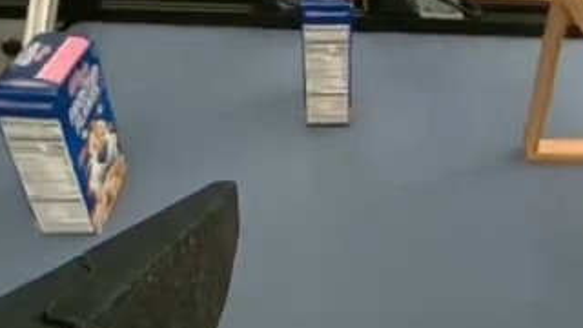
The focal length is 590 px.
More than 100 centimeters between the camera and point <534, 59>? no
